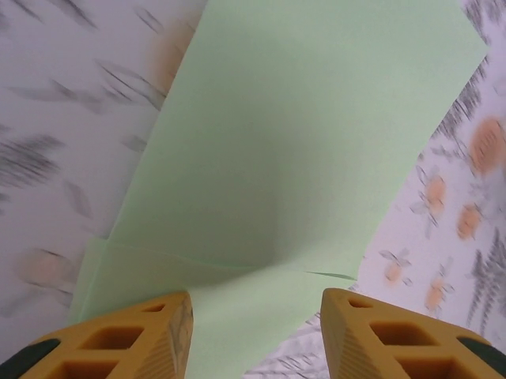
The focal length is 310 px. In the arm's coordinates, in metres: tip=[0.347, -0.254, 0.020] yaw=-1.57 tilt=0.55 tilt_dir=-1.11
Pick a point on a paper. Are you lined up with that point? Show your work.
Paper: pixel (300, 142)
Spot straight below the gripper: (241, 290)
Offset right in the picture: about 0.022 m
Offset up in the picture: about 0.047 m
Picture right, in the arm's axes = (cos(yaw), sin(yaw)) = (cos(-1.57), sin(-1.57)) = (0.001, -1.000)
Picture up, in the arm's axes = (-sin(yaw), cos(yaw)) = (1.000, 0.001)
Move = offset right * picture right + offset up * picture up = 0.022 * (0.001, -1.000) + 0.047 * (1.000, 0.001) = (0.047, -0.022) m
Goal = tip + move = (0.347, -0.254) + (0.047, -0.022) = (0.394, -0.276) m
Distance to move = sqrt(0.047^2 + (-0.022)^2) = 0.052 m
Lined up (within 0.02 m)? 0.052 >= 0.02, so no
